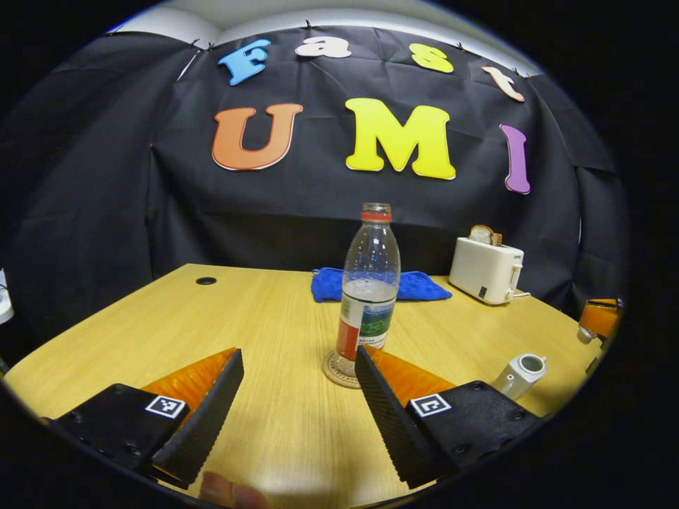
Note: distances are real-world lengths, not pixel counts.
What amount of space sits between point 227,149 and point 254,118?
14.3 centimetres

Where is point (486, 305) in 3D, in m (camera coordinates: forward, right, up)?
(0.444, 0.362, -0.133)

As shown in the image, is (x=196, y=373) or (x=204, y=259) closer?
(x=196, y=373)

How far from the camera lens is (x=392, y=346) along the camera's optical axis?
0.964 ft

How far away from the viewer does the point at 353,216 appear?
591 mm

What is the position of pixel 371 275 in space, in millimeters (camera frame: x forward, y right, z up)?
(204, 30, -22)

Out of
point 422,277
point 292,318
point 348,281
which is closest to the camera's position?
point 348,281

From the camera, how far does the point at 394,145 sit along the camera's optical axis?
556mm

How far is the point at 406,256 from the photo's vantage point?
2.077ft

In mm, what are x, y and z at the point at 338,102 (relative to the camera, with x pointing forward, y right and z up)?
(532, 21, 522)

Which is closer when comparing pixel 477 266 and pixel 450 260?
pixel 477 266

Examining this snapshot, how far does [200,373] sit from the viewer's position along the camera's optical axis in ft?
0.293

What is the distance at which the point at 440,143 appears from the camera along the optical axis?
0.555 m

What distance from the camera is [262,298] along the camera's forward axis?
1.395 feet

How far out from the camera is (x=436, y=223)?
1.985 feet

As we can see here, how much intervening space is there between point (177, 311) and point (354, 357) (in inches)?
12.37

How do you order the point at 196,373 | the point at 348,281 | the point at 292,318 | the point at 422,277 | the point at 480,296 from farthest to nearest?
1. the point at 422,277
2. the point at 480,296
3. the point at 292,318
4. the point at 348,281
5. the point at 196,373

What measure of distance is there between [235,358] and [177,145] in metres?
0.785

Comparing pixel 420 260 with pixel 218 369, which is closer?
pixel 218 369

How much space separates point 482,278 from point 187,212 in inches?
33.74

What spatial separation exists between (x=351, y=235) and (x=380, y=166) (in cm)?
23.3

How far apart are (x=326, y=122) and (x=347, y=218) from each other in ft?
1.080

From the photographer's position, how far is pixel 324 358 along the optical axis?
0.837 feet
